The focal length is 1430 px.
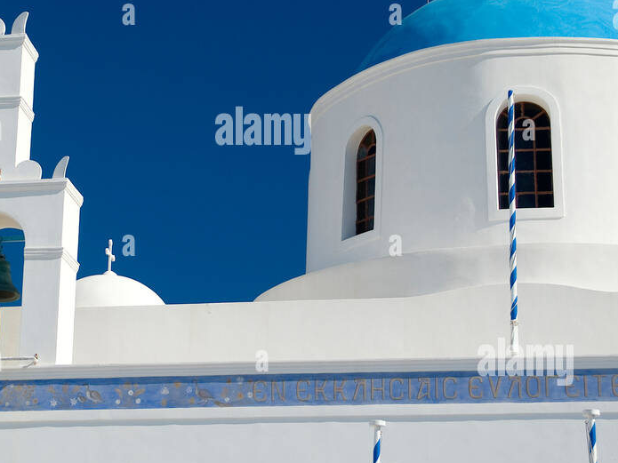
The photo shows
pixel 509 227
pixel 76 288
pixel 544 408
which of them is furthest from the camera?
pixel 76 288

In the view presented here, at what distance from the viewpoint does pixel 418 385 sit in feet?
42.9

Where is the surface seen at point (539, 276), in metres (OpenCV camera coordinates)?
(2.49, 0.49, 15.58)

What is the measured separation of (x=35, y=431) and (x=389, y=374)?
3336 millimetres

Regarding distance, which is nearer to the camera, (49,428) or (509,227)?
(49,428)

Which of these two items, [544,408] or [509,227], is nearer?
[544,408]

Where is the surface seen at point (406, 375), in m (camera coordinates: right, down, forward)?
(0.89, 1.31, 13.10)

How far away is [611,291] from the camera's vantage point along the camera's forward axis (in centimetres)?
1501

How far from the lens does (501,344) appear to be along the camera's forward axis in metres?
14.7

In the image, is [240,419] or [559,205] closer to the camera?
[240,419]

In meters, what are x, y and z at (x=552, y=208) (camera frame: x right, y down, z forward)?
(2.72, -0.26, 16.02)

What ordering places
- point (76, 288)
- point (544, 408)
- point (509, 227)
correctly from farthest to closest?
point (76, 288)
point (509, 227)
point (544, 408)

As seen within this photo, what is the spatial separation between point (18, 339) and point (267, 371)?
3.29m

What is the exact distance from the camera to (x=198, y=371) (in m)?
13.3

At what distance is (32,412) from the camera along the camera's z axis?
1333cm

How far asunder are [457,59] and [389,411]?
17.9 ft

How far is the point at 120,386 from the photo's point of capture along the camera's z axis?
13350mm

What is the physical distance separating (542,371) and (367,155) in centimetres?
536

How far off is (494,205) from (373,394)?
12.6ft

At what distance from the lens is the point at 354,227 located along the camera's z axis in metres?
17.4

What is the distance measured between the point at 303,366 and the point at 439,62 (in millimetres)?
5270

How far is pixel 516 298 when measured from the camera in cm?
1391

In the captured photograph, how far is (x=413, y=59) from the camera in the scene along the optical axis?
17.2 metres
